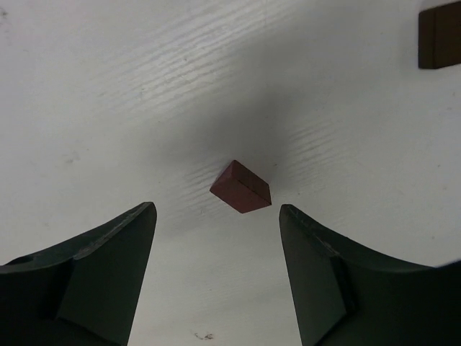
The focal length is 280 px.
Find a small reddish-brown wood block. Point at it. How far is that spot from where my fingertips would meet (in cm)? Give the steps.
Where the fingertips would meet: at (217, 209), depth ≈ 14.9 cm
Small reddish-brown wood block: at (238, 187), depth ≈ 17.2 cm
Forward = object depth - fingertip depth = 17.2 - 14.9 = 2.3 cm
Right of the fingertips ≈ 1.2 cm
Down from the fingertips ≈ -1.1 cm
Straight-line distance = √(forward² + right² + down²) = √(2.3² + 1.2² + (-1.1)²) = 2.8 cm
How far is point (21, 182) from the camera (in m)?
0.198
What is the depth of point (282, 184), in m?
0.187
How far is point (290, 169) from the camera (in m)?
0.183
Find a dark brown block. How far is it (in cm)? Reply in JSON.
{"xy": [439, 43], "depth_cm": 14.0}
